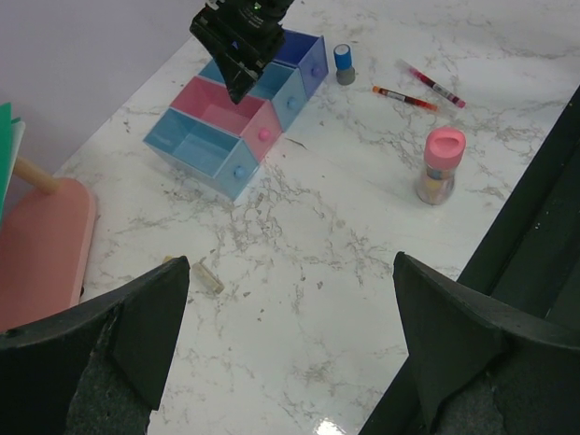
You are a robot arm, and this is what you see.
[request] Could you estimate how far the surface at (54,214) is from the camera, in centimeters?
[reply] Approximately 62.6 centimeters.
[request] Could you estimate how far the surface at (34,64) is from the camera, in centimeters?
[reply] Approximately 60.0 centimeters.
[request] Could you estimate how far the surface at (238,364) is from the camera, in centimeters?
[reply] Approximately 47.5 centimeters.
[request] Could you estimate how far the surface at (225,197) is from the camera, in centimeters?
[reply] Approximately 59.3 centimeters.
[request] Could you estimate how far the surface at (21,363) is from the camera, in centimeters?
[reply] Approximately 5.9 centimeters.
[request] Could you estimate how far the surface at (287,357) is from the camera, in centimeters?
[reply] Approximately 46.5 centimeters.
